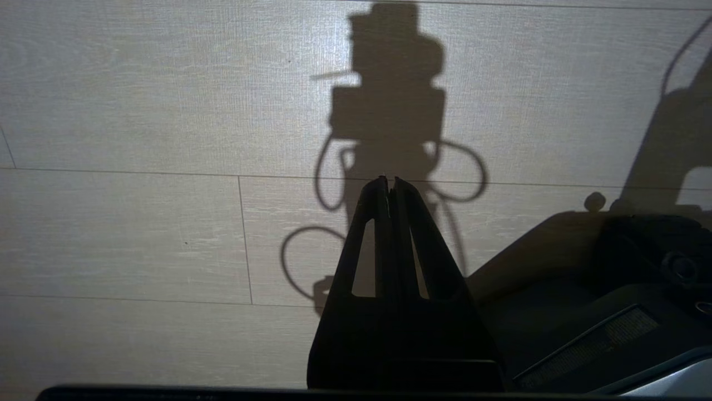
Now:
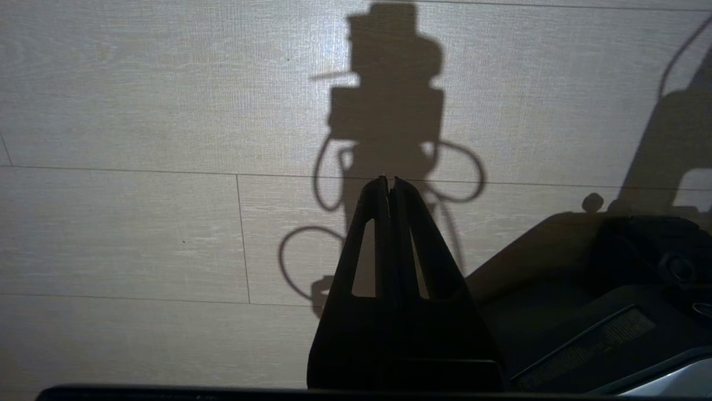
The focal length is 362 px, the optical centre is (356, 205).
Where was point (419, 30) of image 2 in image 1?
[420, 31]
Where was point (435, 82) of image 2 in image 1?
[436, 83]
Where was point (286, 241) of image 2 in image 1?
[288, 242]
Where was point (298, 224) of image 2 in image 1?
[300, 225]
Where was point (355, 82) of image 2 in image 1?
[356, 83]
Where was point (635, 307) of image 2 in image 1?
[637, 307]
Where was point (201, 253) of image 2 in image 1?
[203, 254]
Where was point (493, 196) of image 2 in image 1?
[494, 197]
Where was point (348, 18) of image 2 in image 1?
[349, 18]
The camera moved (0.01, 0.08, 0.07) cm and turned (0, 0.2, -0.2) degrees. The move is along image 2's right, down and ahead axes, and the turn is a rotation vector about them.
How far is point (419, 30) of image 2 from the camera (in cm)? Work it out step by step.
Same point in image 1: (420, 31)
Lens distortion: small
Corrected for the turn = (420, 31) rotated by (0, -0.2, 0.2) degrees = (419, 31)
Shift in y = 31 - 30 = 1 px, too small to triangulate
Depth by eye ~ 38.4 cm
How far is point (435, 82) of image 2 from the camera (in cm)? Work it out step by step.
Same point in image 1: (436, 83)
Lens distortion: small
Corrected for the turn = (436, 83) rotated by (0, -0.2, 0.2) degrees = (435, 83)
Shift in y = 83 - 82 = 1 px, too small to triangulate
Depth by eye ~ 40.4 cm
